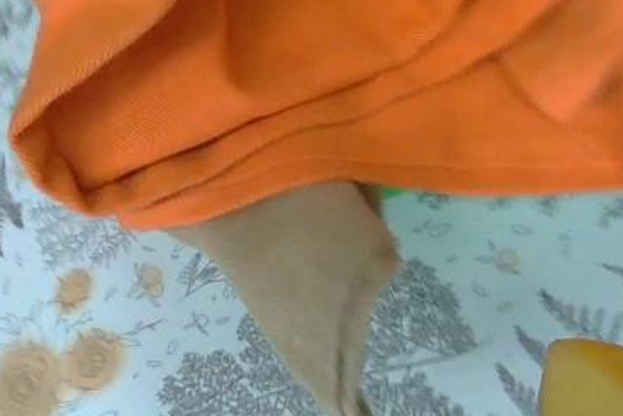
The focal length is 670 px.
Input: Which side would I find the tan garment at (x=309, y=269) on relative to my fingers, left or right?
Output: Right
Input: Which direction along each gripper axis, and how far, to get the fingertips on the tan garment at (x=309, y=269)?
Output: Right 17 mm, down 59 mm and forward 101 mm
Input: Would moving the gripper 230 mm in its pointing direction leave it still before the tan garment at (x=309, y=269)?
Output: No
